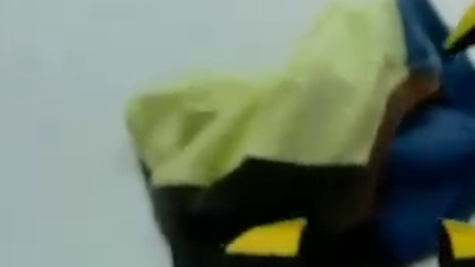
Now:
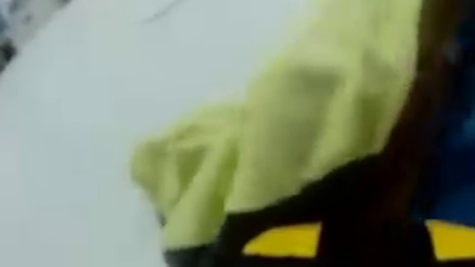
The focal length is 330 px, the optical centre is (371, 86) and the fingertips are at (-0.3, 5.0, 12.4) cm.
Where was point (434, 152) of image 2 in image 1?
[391, 161]
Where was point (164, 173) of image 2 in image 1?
[157, 126]
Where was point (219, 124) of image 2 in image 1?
[229, 98]
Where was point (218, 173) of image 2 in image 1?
[219, 142]
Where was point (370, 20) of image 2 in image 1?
[365, 52]
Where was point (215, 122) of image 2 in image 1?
[225, 95]
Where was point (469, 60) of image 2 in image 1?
[426, 98]
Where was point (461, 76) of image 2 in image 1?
[418, 109]
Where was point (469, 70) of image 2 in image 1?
[424, 105]
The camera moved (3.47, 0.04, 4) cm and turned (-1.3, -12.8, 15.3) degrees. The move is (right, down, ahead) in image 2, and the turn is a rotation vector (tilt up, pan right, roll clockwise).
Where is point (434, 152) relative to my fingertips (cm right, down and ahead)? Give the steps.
In image 1: (391, 161)
Lens distortion: small
Corrected for the turn = (391, 161) rotated by (1.3, 12.8, -15.3) degrees = (485, 138)
Shift in x = 485 - 434 = 51 px
Pixels from centre = 485 - 371 = 114 px
Depth = (focal length × move right - pixels from centre × move ahead) / shift = (330 × 3.47 - 114 × 4) / 51 = (1145.1 - 456) / 51 = 689.1 / 51 = 13.5 cm
Right of the camera = (x - centre x) × depth / focal length = (434 - 371) × 13.5 / 330 = 2.6 cm
Down from the camera = (y - centre y) × depth / focal length = (152 - 86) × 13.5 / 330 = 2.7 cm
From the fingertips = (right, down, depth) - fingertips = (2.6, 2.7, 13.5) - (-0.3, 5.0, 12.4) = (2.9, -2.3, 1.1) cm
If I closed now, would that point be between the fingertips? no
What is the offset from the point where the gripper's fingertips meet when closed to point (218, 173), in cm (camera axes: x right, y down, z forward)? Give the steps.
In image 1: (219, 142)
Lens distortion: large, but it has little effect on this depth
Corrected for the turn = (219, 142) rotated by (1.3, 12.8, -15.3) degrees = (318, 157)
Shift in x = 318 - 218 = 100 px
Pixels from centre = 318 - 371 = -53 px
Depth = (focal length × move right - pixels from centre × move ahead) / shift = (330 × 3.47 - (-53) × 4) / 100 = (1145.1 - (-212)) / 100 = 1357.1 / 100 = 13.6 cm
Right of the camera ≈ -7.1 cm
Down from the camera ≈ 4.0 cm
From the fingertips = (right, down, depth) - fingertips = (-7.1, 4.0, 13.6) - (-0.3, 5.0, 12.4) = (-6.8, -1.0, 1.2) cm
If I closed now, would that point be between the fingertips? no
